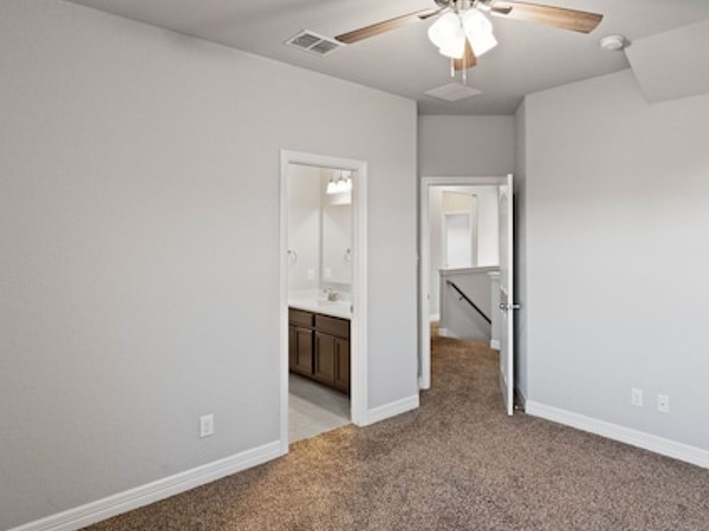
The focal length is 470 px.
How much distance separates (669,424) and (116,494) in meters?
3.42

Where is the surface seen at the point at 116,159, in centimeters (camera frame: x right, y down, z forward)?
(-124, -57, 273)

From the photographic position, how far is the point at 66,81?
2.59 meters

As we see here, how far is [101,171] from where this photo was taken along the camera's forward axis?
106 inches

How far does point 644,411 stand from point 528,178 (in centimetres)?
201

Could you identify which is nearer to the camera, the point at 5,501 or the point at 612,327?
the point at 5,501

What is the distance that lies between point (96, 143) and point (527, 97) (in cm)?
307

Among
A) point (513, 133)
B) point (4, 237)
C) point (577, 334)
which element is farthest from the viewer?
point (513, 133)

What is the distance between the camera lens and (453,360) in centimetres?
564

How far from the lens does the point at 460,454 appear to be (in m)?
3.16

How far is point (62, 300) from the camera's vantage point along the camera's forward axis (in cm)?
260

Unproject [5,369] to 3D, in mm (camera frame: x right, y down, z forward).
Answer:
(-1587, 482, 2483)

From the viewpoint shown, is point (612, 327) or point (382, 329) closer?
point (612, 327)

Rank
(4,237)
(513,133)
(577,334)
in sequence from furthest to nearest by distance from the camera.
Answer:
(513,133) → (577,334) → (4,237)

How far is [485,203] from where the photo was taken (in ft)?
26.0

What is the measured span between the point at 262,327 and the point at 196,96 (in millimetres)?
1491

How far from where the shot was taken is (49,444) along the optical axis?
102 inches

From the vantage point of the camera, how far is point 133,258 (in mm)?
2794

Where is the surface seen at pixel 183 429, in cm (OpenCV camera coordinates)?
(-97, 97, 298)

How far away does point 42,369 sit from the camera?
2565mm

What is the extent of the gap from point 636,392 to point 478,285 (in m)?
4.40

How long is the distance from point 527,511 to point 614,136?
8.56 feet

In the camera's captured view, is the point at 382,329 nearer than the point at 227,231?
No
